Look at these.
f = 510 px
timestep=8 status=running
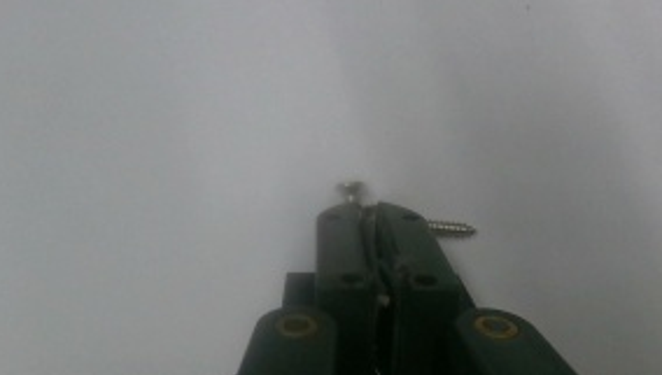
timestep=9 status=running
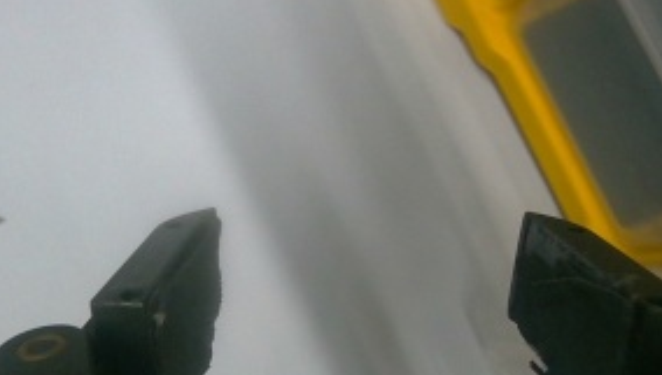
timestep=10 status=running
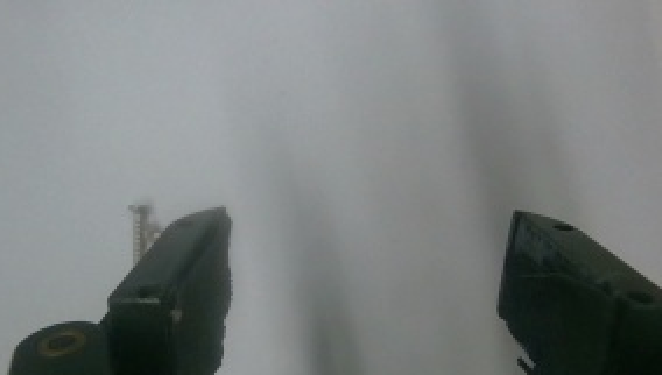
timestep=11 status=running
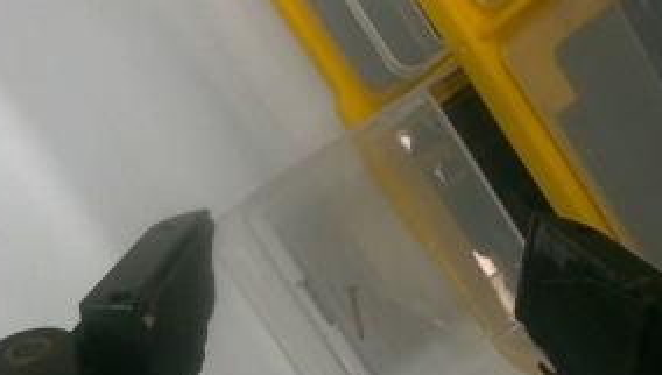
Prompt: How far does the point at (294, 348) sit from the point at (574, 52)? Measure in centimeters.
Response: Approximately 17.2 cm.

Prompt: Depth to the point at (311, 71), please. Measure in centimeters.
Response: Approximately 25.7 cm.

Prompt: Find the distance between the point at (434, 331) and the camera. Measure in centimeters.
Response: Approximately 25.4 cm.

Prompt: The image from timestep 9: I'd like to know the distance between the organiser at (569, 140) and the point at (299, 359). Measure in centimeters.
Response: Approximately 14.8 cm.

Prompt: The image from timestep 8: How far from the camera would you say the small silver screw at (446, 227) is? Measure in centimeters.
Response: Approximately 11.7 cm.

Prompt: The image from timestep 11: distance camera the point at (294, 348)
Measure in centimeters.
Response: Approximately 24.0 cm.

